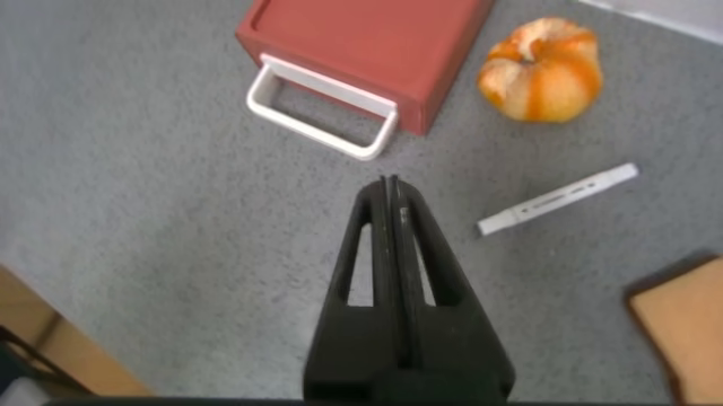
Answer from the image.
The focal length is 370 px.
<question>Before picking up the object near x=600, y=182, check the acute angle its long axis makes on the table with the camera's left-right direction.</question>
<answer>Approximately 20 deg</answer>
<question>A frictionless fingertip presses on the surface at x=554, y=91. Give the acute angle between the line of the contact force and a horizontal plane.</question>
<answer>Approximately 58 deg</answer>
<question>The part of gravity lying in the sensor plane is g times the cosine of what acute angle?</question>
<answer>Approximately 72 deg</answer>
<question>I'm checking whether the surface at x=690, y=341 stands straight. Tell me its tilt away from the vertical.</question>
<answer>Approximately 89 deg</answer>
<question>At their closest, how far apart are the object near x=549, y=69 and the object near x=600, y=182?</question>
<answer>Approximately 0.053 metres</answer>
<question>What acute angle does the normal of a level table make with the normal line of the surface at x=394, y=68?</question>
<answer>Approximately 4 deg</answer>
